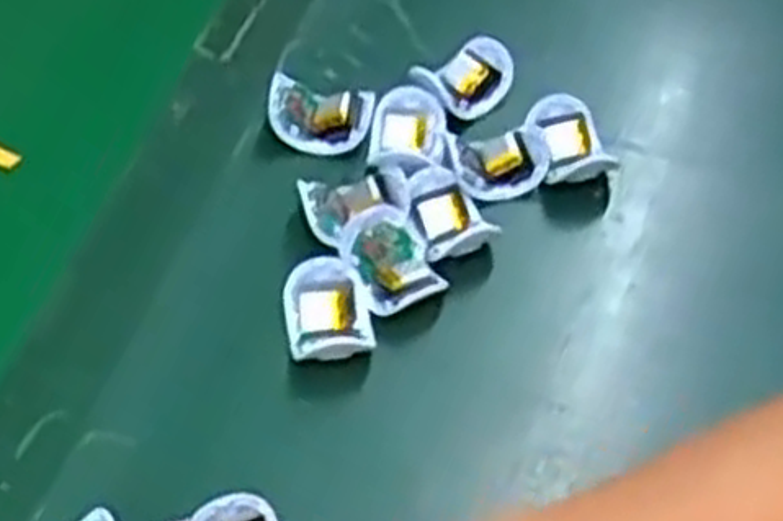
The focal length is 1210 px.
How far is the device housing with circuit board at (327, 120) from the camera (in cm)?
50.3
